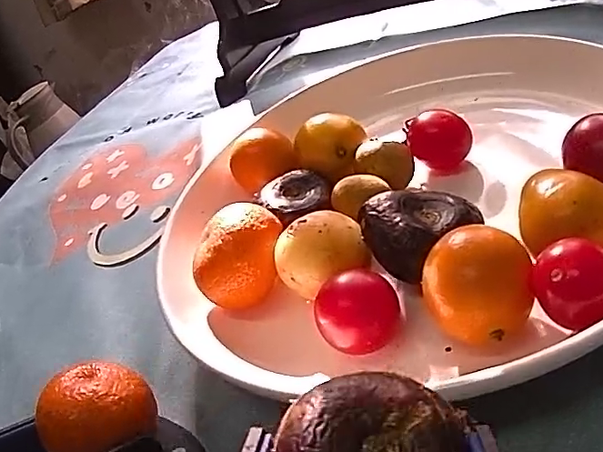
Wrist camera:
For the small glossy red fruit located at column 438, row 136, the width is 3 cm.
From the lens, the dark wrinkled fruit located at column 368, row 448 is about 11 cm away.
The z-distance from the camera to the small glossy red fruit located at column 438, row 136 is 26 cm.
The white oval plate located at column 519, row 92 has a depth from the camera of 29 cm.
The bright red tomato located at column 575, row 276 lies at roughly 16 cm from the camera.
